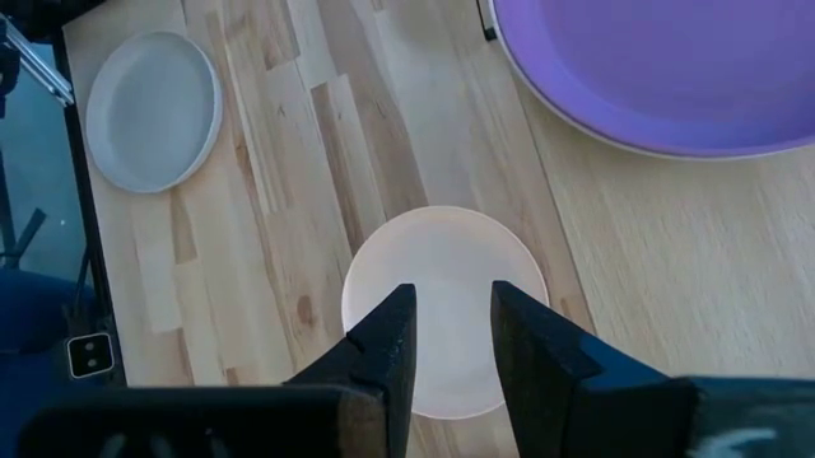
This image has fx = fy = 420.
With respect to the gripper, is the purple plate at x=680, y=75 located on the left or on the right? Use a full sentence. Answer: To line up with the purple plate, the gripper must shift right.
